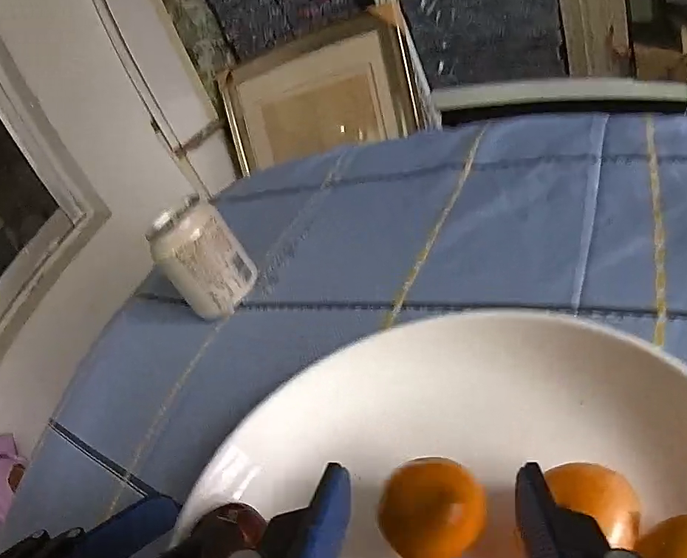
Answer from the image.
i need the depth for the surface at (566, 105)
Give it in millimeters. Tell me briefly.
996 mm from the camera.

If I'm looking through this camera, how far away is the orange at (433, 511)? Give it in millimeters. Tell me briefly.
Approximately 134 mm.

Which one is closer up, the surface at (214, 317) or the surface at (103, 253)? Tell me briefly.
The surface at (214, 317).

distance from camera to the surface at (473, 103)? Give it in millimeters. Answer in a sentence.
The camera is 1136 mm from the surface at (473, 103).

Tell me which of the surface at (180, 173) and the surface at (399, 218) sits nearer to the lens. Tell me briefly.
Going with the surface at (399, 218).

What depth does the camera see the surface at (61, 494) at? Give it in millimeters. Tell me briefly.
About 300 mm from the camera.

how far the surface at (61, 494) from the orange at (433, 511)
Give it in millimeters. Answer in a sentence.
I'd say 336 mm.

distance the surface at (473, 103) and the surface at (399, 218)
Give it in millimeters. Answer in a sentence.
They're about 934 mm apart.

